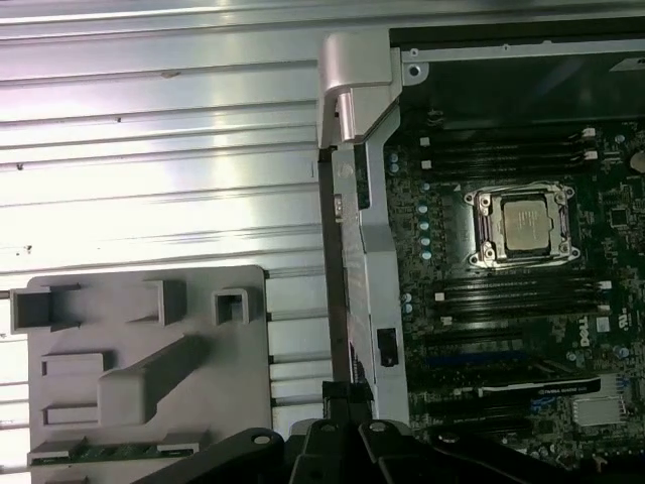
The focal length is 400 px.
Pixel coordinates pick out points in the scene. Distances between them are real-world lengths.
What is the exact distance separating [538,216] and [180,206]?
0.327 meters

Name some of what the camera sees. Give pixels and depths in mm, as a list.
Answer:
- processor socket (524, 224): 353 mm
- grey holder block (70, 403): 354 mm

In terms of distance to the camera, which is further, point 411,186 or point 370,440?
point 411,186

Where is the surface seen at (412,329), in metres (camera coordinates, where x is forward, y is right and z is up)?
(0.354, 0.080, -0.073)

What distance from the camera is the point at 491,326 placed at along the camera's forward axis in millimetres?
355

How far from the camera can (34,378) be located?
0.356 meters

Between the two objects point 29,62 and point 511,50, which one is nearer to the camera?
point 511,50

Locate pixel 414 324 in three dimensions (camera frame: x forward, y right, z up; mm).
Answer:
(354, 82, -69)

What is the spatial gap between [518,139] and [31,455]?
1.654 ft

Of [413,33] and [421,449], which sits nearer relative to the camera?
[421,449]

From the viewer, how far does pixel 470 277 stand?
1.166ft

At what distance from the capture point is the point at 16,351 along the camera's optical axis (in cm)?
36.5

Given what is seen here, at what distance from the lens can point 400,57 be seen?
212 mm

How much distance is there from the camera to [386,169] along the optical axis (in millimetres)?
358

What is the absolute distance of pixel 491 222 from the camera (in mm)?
354

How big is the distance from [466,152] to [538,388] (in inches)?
8.02

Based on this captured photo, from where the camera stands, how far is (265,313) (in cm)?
36.8

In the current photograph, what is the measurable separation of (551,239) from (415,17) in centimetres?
24.5
